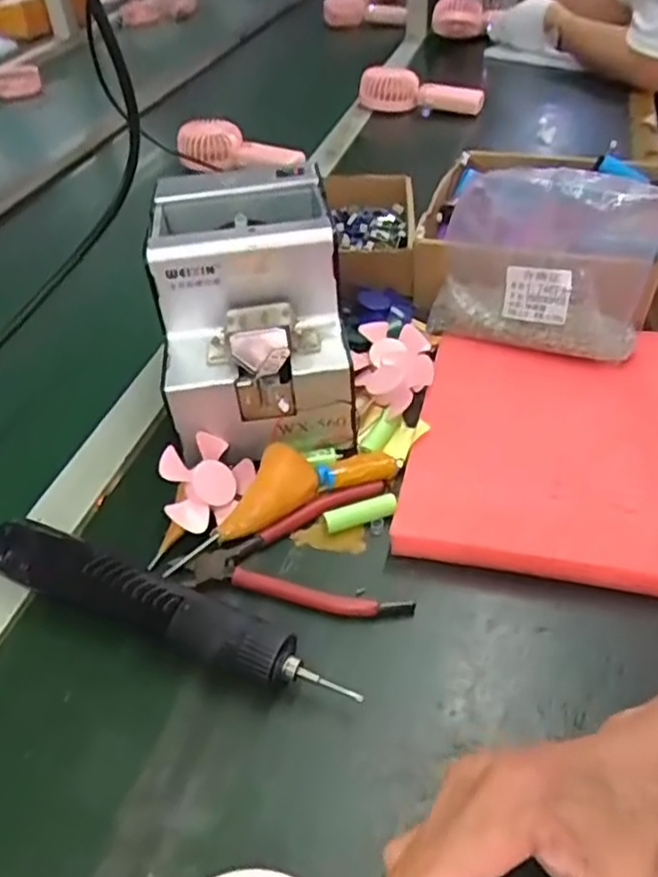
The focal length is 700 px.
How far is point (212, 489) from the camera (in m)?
0.461
